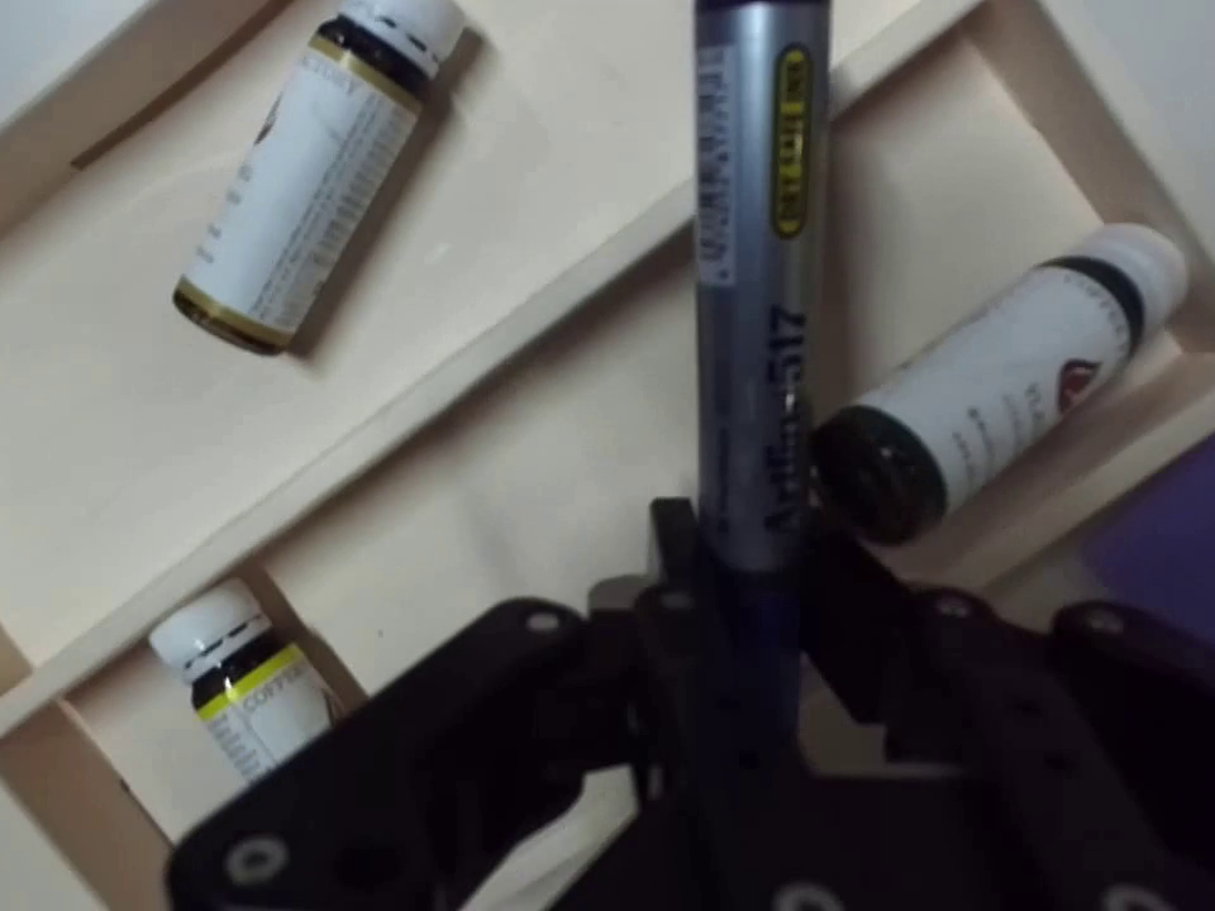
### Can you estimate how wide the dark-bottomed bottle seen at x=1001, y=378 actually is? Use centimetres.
Approx. 2.3 centimetres.

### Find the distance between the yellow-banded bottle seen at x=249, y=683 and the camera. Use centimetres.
Approx. 19.4 centimetres.

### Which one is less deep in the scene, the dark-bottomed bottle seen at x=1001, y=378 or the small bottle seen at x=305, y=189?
The dark-bottomed bottle.

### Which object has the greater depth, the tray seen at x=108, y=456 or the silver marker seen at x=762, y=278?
The tray.

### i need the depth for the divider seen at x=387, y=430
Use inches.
Approx. 7.6 inches.

